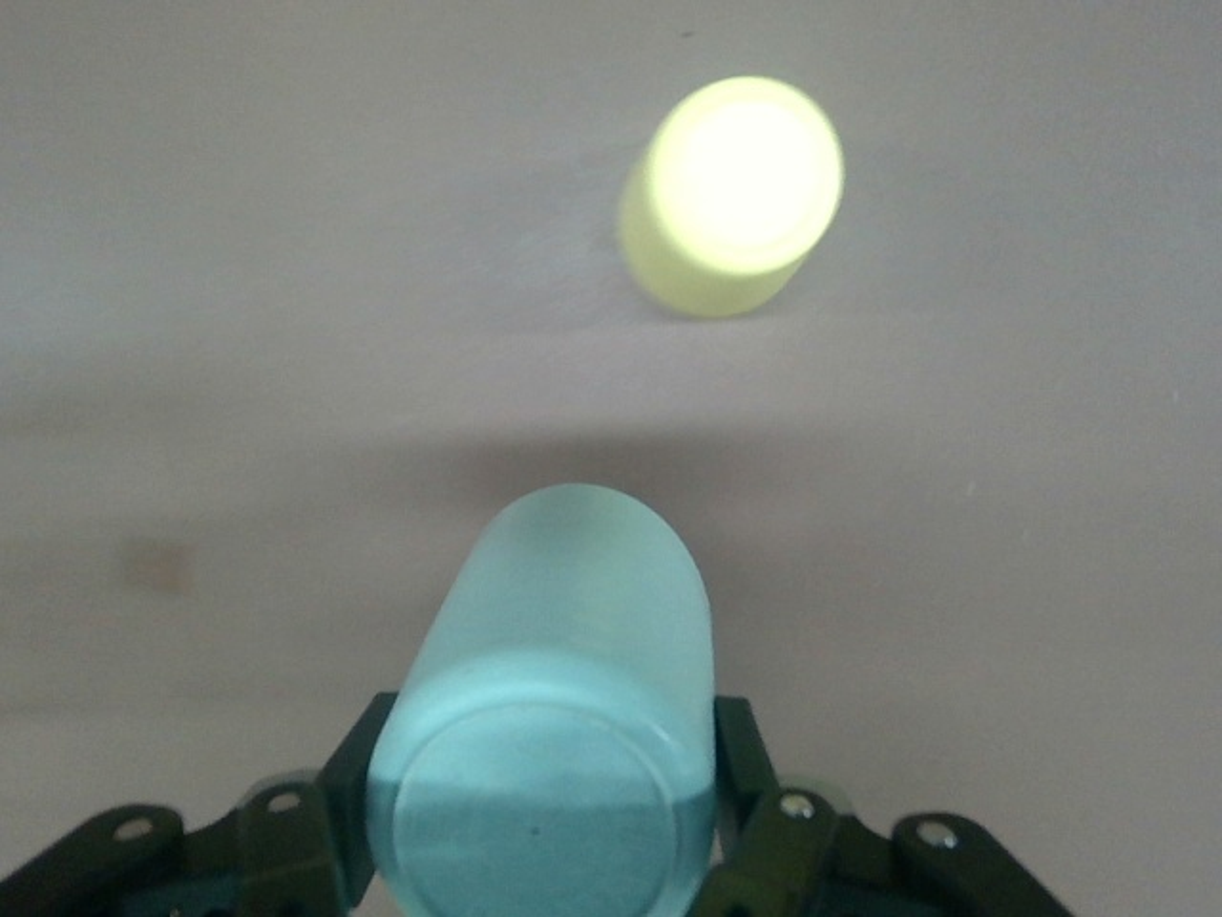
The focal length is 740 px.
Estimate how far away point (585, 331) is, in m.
0.300
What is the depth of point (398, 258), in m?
0.296
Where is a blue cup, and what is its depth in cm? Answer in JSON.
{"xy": [541, 768], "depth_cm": 11.4}
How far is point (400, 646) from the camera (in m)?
0.322
